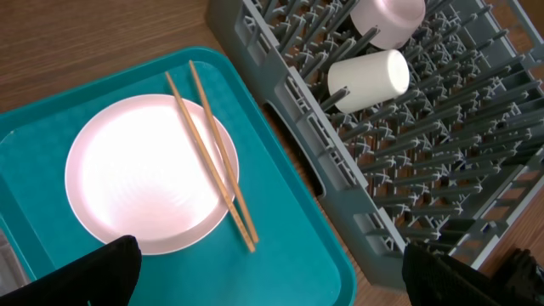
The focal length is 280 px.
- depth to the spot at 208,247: 13.2in
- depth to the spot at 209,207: 13.4in
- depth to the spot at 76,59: 13.4in
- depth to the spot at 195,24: 15.8in
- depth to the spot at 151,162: 13.1in
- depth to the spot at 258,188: 14.6in
